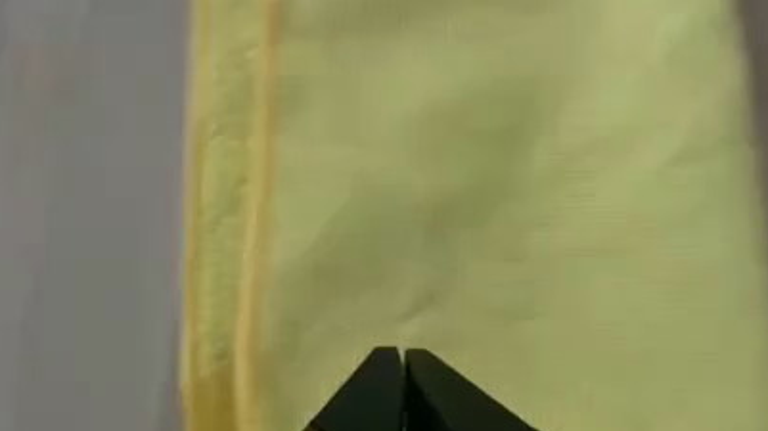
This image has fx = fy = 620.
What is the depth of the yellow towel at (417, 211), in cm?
17.2
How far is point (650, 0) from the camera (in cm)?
18.3
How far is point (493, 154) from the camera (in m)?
0.17
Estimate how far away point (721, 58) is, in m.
0.18
